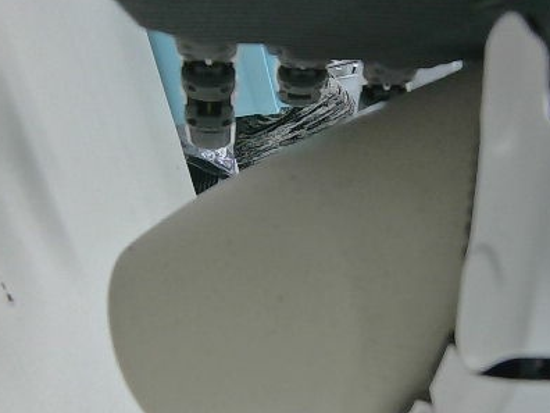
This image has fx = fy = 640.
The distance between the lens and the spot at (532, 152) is 76 millimetres.
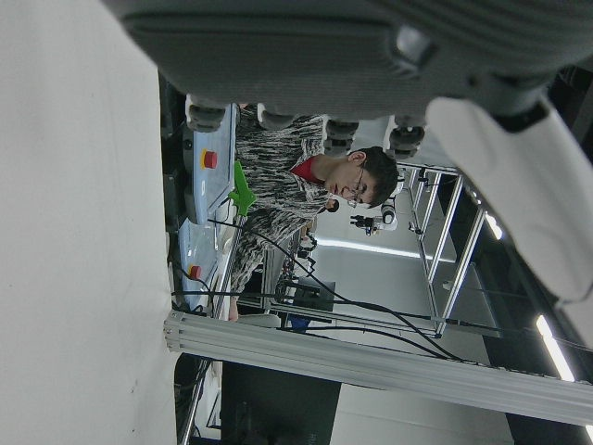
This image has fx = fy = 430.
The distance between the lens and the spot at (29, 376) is 383 millimetres.
